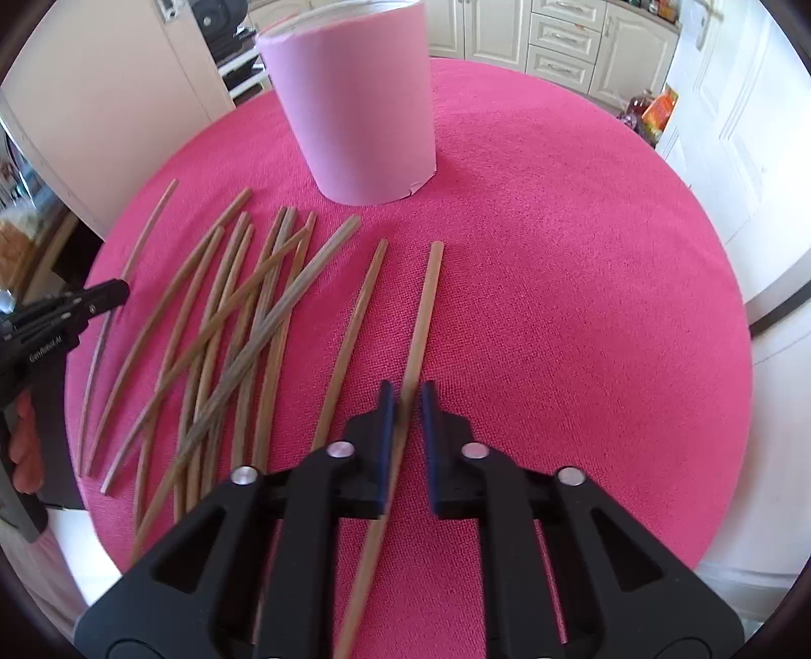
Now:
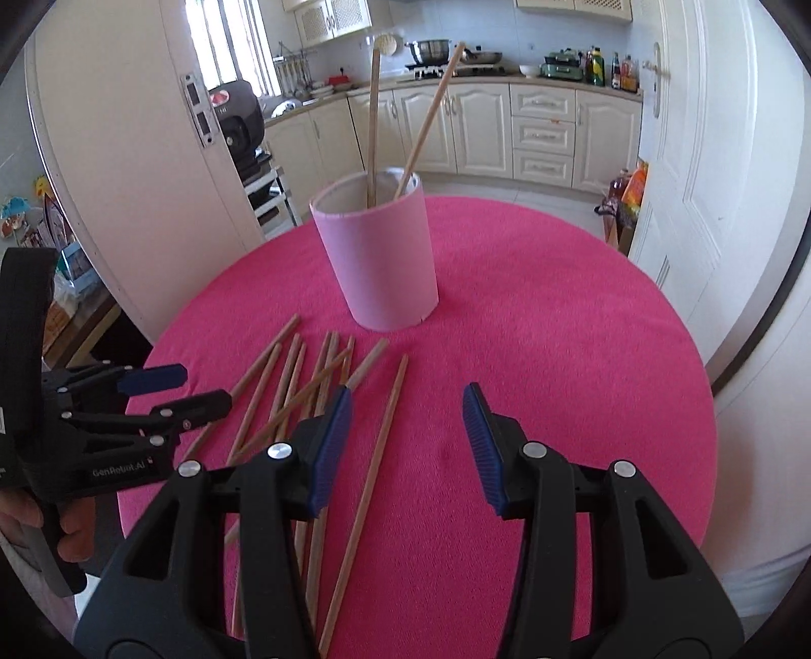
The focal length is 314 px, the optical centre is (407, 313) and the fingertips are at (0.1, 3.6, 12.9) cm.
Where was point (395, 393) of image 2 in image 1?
[365, 295]
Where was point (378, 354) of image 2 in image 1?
[345, 237]
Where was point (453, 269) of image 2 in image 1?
[459, 133]
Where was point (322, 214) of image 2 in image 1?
[268, 39]
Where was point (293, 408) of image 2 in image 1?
[229, 313]
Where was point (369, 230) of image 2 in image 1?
[336, 55]
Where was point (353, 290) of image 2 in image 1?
[314, 146]
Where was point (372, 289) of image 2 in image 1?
[343, 142]
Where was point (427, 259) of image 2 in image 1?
[423, 110]
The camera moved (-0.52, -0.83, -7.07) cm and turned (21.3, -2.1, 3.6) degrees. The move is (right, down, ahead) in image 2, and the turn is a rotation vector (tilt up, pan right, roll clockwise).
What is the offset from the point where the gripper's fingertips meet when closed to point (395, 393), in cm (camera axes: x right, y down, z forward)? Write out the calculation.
Match in image 1: (365, 295)
Lens distortion: too large to triangulate
Depth by eye ≈ 20.6 cm
Right of the camera ≈ -0.8 cm
Down from the camera ≈ 5.4 cm
Offset = (right, down, depth) − fingertips = (-0.8, 5.4, 20.6) − (0.1, 3.6, 12.9) = (-0.9, 1.8, 7.7) cm
Between the fingers? no
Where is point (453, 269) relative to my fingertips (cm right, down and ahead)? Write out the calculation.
Match in image 1: (459, 133)
Lens distortion: too large to triangulate
Depth by eye ≈ 29.9 cm
Right of the camera = (x − centre x) × depth ÷ focal length = (453 − 407) × 29.9 ÷ 314 = 4.4 cm
Down from the camera = (y − centre y) × depth ÷ focal length = (269 − 313) × 29.9 ÷ 314 = -4.2 cm
Offset = (right, down, depth) − fingertips = (4.4, -4.2, 29.9) − (0.1, 3.6, 12.9) = (4.3, -7.8, 17.0) cm
Between the fingers? no
